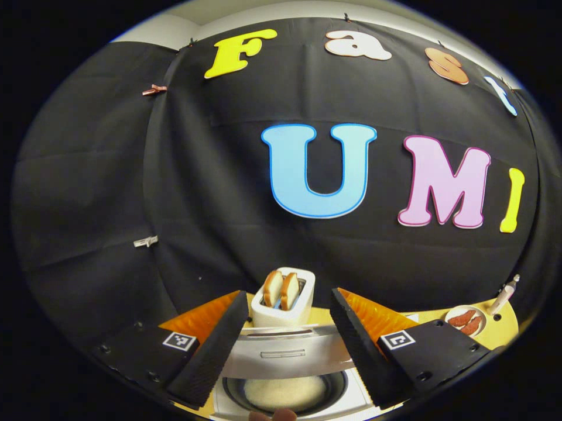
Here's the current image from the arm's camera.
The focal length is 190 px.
From where the picture was taken, point 386,179 is about 0.453m away.
Comparing point 437,147 and point 164,162, the smaller distance from the camera belongs to point 437,147.
The straight-line distance between point 408,129 and point 164,162 is 0.855m.
The distance separating point 245,140 and point 376,246 is roughly 0.543m.
The depth at point 245,140 is 0.544m.
